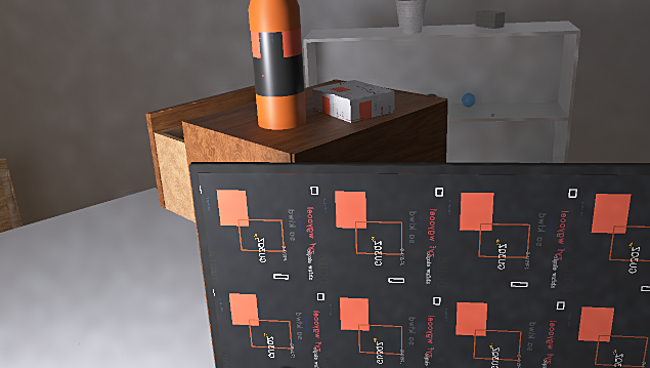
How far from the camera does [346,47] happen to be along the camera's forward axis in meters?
2.12

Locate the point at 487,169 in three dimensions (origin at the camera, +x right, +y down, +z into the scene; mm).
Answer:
(151, -13, 624)

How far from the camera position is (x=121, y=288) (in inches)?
54.98

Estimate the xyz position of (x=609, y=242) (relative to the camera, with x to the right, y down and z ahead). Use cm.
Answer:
(26.7, 5.5, 63.3)

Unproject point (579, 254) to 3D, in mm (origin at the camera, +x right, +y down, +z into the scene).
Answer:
(243, 67, 642)

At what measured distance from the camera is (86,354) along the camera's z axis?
1.18 m

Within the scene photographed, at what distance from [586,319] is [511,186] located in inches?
6.40

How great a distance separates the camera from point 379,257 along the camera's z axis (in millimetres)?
673

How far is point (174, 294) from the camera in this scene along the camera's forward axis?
1363 millimetres

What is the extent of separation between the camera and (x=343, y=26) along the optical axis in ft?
9.54

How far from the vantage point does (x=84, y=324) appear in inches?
50.10

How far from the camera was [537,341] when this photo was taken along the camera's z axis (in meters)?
0.68

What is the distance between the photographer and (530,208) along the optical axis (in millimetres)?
632
